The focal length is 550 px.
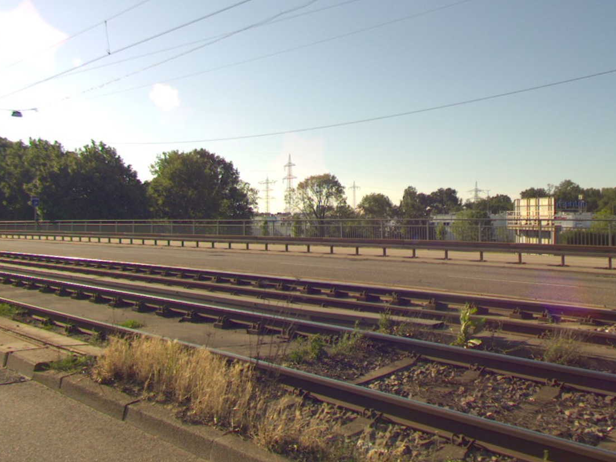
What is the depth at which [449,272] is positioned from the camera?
49.0 ft

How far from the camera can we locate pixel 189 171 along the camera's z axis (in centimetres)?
8044

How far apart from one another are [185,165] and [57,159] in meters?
22.8

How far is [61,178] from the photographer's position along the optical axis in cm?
5458

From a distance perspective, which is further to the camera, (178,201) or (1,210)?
(178,201)

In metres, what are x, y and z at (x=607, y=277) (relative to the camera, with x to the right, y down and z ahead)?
(7.70, 1.17, 13.70)

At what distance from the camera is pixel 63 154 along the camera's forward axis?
6514 cm

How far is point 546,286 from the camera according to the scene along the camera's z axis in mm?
11400

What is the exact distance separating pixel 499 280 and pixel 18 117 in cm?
3127

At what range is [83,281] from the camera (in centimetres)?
1184

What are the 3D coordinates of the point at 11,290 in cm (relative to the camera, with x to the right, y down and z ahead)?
(-587, 113, 1173)

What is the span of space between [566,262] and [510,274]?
2.99 meters

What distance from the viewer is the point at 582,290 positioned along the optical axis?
10871 mm

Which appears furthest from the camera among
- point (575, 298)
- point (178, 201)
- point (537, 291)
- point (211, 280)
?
point (178, 201)

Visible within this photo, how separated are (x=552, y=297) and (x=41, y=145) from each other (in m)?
65.7

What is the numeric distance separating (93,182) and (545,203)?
40.2 meters

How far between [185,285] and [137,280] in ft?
5.33

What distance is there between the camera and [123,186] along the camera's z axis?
200 ft

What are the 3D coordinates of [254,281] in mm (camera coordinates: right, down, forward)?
(-1073, 1016, 11743)

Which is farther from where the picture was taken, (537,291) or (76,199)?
(76,199)

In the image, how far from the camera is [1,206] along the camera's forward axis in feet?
206

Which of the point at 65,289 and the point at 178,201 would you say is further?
the point at 178,201

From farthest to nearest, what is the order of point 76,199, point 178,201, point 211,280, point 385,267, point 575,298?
point 178,201
point 76,199
point 385,267
point 211,280
point 575,298
